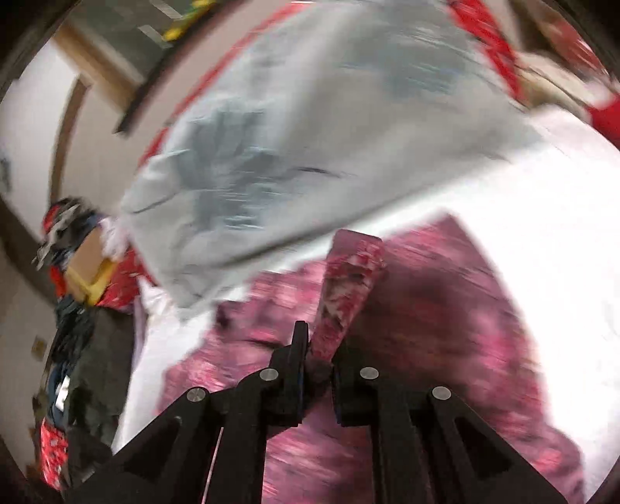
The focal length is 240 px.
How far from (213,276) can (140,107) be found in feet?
2.046

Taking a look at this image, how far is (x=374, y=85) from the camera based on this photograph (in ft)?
0.558

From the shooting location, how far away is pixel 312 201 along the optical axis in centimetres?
24.7

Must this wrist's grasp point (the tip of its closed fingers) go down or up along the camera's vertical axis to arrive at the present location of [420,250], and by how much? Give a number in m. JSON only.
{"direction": "up", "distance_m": 0.048}

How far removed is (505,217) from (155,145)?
51.5 centimetres

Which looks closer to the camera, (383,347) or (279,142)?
(383,347)

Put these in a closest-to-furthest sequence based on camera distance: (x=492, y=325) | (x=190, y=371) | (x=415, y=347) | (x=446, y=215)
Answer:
(x=492, y=325) → (x=415, y=347) → (x=446, y=215) → (x=190, y=371)

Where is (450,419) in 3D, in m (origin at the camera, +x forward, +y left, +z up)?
(0.050, -0.039, -0.045)

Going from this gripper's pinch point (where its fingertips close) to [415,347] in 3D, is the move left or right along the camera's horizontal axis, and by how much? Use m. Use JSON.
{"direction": "right", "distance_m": 0.062}

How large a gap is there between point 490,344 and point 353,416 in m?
0.096

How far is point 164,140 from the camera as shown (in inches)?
11.28

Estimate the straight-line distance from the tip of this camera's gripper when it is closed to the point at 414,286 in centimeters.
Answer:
7.9

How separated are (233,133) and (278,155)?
0.205 ft

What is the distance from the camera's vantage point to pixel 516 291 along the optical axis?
0.119 m

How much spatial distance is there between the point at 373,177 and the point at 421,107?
9.0 centimetres

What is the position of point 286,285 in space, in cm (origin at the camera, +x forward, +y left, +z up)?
(24.6, 2.9, -2.0)

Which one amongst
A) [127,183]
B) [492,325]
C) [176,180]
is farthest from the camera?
[127,183]

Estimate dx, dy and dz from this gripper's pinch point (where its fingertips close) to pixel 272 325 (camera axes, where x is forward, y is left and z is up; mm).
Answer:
(88, 40, -20)

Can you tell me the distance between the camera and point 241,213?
27.1 centimetres

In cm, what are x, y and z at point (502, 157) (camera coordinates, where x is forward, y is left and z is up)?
(17.8, -20.4, 11.7)

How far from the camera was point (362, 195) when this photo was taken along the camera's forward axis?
0.236 m

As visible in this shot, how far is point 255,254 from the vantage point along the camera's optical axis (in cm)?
30.7

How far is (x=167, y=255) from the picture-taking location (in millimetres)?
321

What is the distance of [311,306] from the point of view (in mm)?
216

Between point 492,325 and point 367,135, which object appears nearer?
point 492,325

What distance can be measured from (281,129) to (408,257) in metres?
0.171

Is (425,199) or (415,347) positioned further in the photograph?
(425,199)
